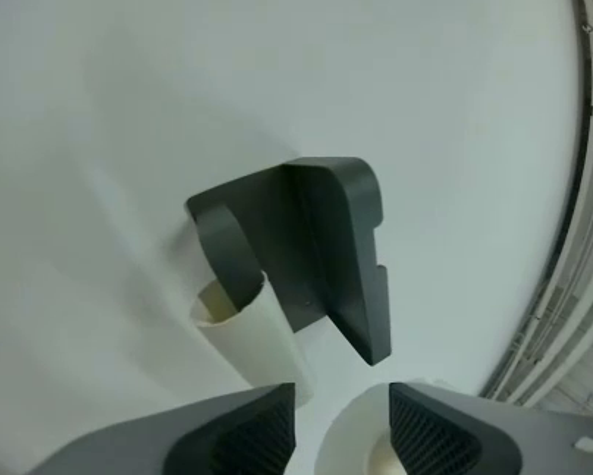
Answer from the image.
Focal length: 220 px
Along the camera's viewing axis, the holder located at (310, 248) is 22cm out.
Along the camera's viewing axis, the spot at (323, 378) is 31cm out.
Along the camera's viewing axis, the spot at (247, 330) is 12cm out.
Along the camera's viewing axis, the spot at (492, 260) is 44cm out.
Along the camera's viewing axis, the spot at (492, 101) is 27cm out.
Along the camera's viewing axis, the spot at (554, 311) is 90cm out.
